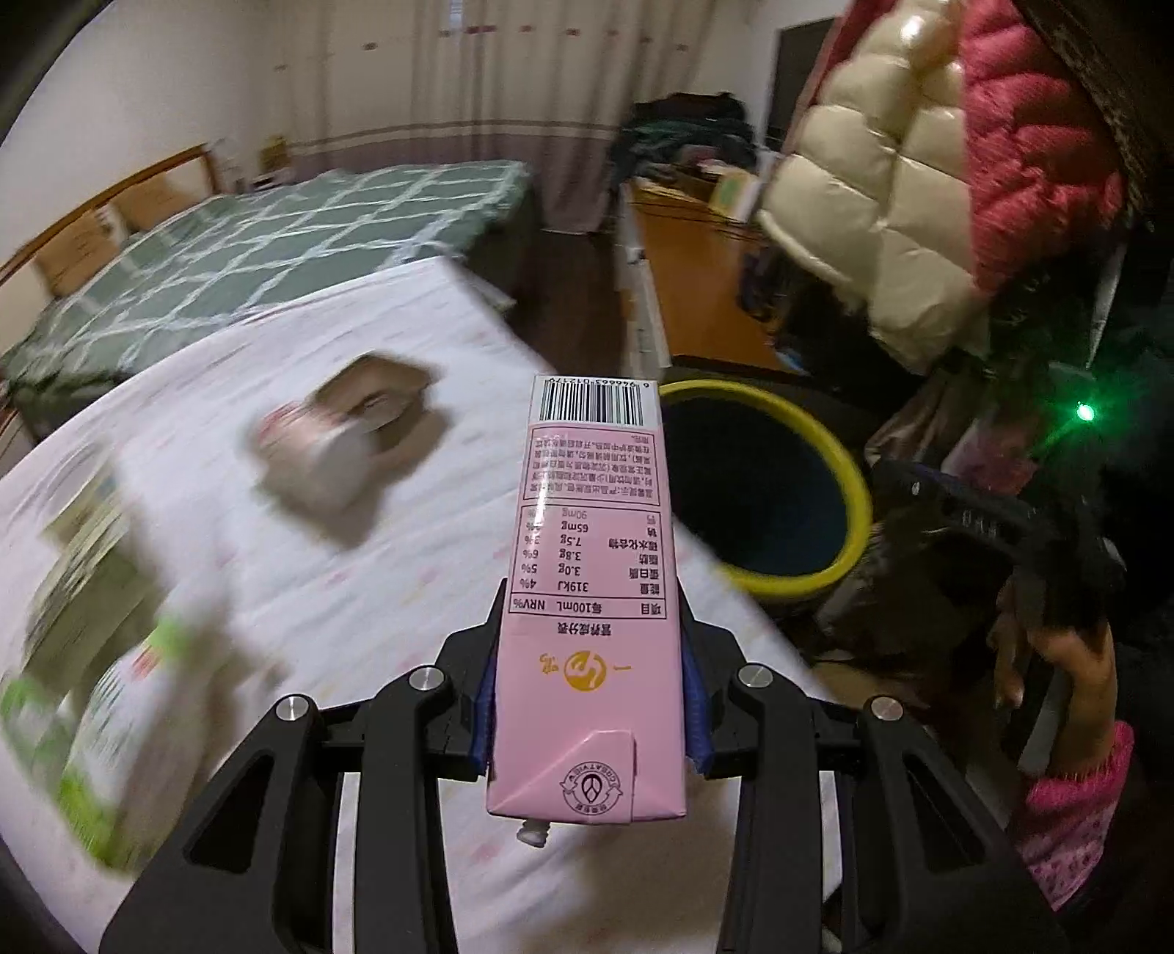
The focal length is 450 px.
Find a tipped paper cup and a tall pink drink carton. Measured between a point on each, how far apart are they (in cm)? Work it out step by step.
Tipped paper cup: at (316, 448), depth ≈ 20.5 cm
Tall pink drink carton: at (595, 514), depth ≈ 10.1 cm
Difference in the image plane ≈ 14.3 cm
Depth difference = 20.5 - 10.1 = 10.4 cm
Straight-line distance = √(difference in the image plane² + depth difference²) = √(14.3² + 10.4²) = 17.7 cm
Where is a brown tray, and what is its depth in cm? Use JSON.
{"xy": [382, 397], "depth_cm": 26.2}
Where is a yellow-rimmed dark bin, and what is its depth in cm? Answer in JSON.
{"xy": [855, 485], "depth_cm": 36.0}
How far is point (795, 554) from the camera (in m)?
0.438
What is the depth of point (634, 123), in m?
1.805
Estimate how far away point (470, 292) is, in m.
0.389
